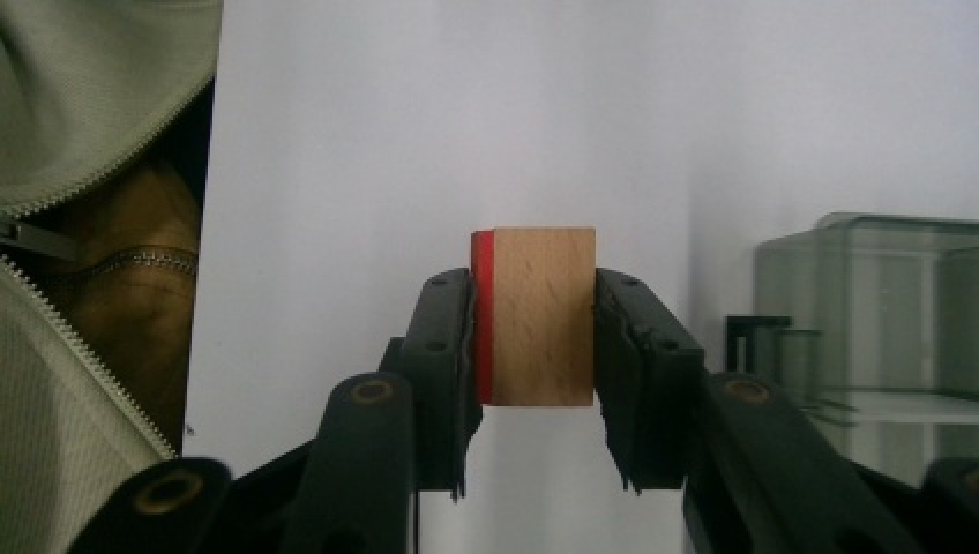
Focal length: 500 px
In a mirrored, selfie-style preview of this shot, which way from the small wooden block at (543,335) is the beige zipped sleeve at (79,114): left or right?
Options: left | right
right
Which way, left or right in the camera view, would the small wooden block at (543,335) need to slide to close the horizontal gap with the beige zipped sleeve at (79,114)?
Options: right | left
left
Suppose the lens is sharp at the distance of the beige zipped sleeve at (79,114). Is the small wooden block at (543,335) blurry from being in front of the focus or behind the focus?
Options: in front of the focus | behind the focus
in front of the focus
